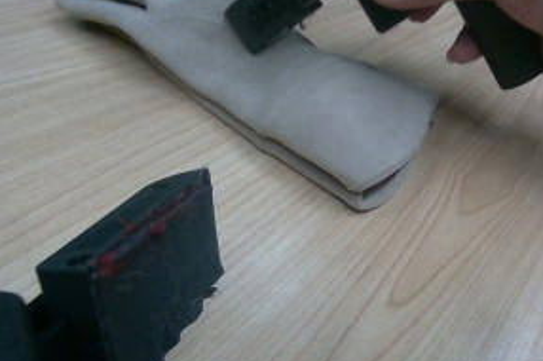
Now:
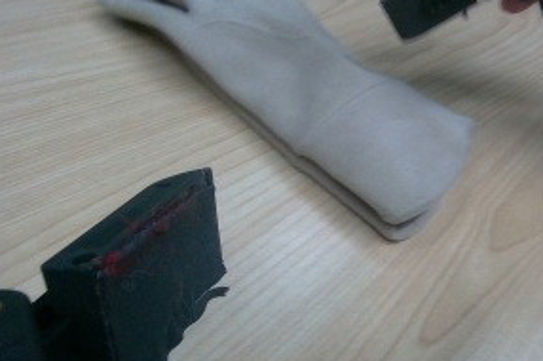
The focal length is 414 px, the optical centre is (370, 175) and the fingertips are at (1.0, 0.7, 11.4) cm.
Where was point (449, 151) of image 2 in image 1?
[410, 119]
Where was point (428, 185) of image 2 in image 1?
[390, 151]
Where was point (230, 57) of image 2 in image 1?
[191, 51]
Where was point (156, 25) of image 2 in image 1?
[115, 24]
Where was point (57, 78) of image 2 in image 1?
[18, 82]
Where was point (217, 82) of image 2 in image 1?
[179, 75]
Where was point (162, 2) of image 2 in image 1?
[120, 1]
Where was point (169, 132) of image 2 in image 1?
[134, 125]
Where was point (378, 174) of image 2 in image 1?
[341, 147]
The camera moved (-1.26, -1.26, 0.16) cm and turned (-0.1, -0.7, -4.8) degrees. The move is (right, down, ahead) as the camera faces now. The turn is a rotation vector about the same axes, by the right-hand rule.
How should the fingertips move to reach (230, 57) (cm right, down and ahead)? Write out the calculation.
In image 1: (191, 51)
Lens distortion: small
Without the rotation = (191, 51) rotated by (0.1, 0.7, 4.8) degrees = (208, 37)
Parallax in x = 208 - 230 = -22 px
Pixels from centre = 208 - 370 = -162 px
Depth = (focal length · move right - pixels from centre · move ahead) / parallax = (414 · (-1.26) - (-162) · 0.16) / (-22) = (-521.64 - (-25.92)) / (-22) = -495.72 / (-22) = 22.5 cm
Right of the camera = (x - centre x) · depth / focal length = (230 - 370) · 22.5 / 414 = -7.6 cm
Down from the camera = (y - centre y) · depth / focal length = (57 - 175) · 22.5 / 414 = -6.4 cm
Offset = (right, down, depth) - fingertips = (-7.6, -6.4, 22.5) - (1.0, 0.7, 11.4) = (-8.6, -7.1, 11.1) cm
Would the fingertips close on that exact spot? no
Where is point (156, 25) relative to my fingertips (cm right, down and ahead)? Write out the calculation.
In image 1: (115, 24)
Lens distortion: small
Without the rotation = (115, 24) rotated by (0.1, 0.7, 4.8) degrees = (135, 4)
Parallax in x = 135 - 156 = -21 px
Pixels from centre = 135 - 370 = -235 px
Depth = (focal length · move right - pixels from centre · move ahead) / parallax = (414 · (-1.26) - (-235) · 0.16) / (-21) = (-521.64 - (-37.6)) / (-21) = -484.04 / (-21) = 23.0 cm
Right of the camera = (x - centre x) · depth / focal length = (156 - 370) · 23.0 / 414 = -11.9 cm
Down from the camera = (y - centre y) · depth / focal length = (25 - 175) · 23.0 / 414 = -8.3 cm
Offset = (right, down, depth) - fingertips = (-11.9, -8.3, 23.0) - (1.0, 0.7, 11.4) = (-12.9, -9.0, 11.6) cm
Would the fingertips close on that exact spot? no
